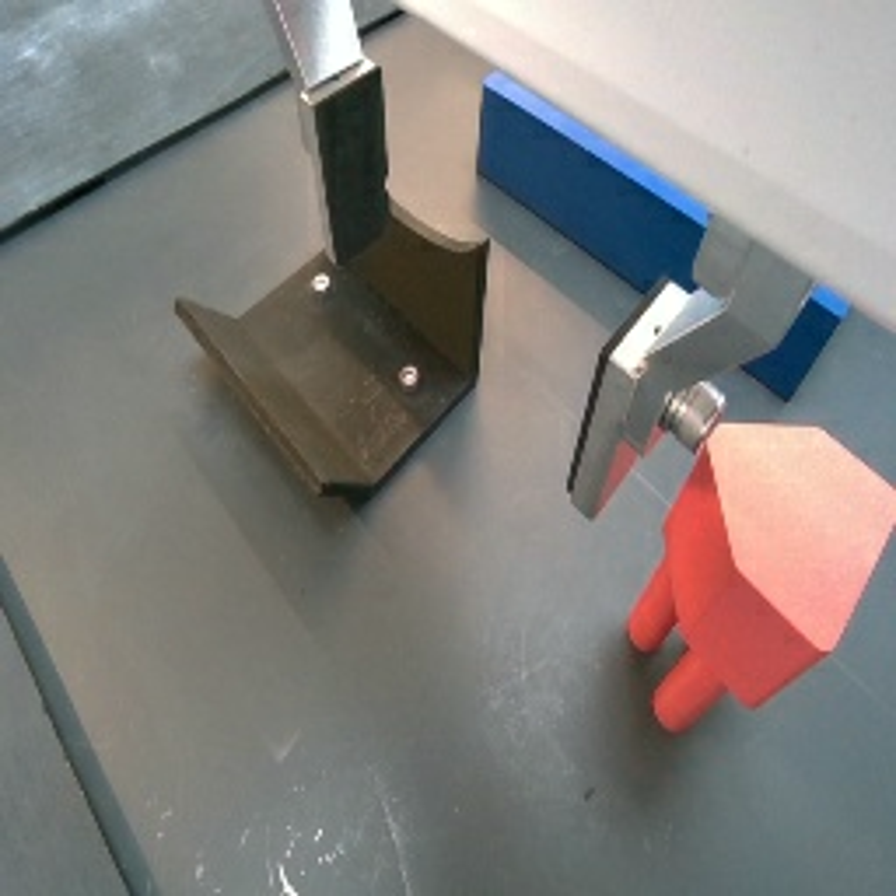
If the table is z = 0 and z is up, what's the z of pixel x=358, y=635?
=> 0 millimeters.
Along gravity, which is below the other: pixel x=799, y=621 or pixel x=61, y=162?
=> Pixel x=61, y=162.
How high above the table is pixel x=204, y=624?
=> 0 millimeters.
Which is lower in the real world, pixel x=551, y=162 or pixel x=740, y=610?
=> Pixel x=551, y=162.
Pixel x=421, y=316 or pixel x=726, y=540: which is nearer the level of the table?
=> Pixel x=421, y=316.
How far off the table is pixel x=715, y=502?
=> 97 millimeters.
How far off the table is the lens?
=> 235 millimeters.
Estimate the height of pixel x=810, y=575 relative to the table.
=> 101 millimeters.
